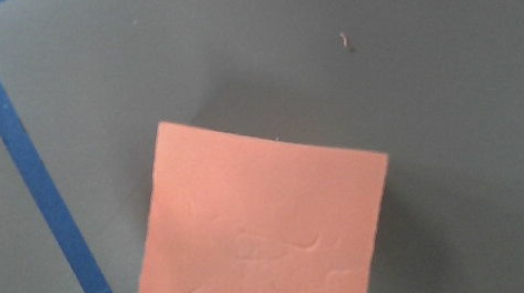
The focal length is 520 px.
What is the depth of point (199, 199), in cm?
13.9
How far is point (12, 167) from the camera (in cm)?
19.9
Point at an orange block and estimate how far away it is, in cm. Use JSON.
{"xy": [263, 223], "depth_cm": 13.9}
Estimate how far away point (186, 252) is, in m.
0.141
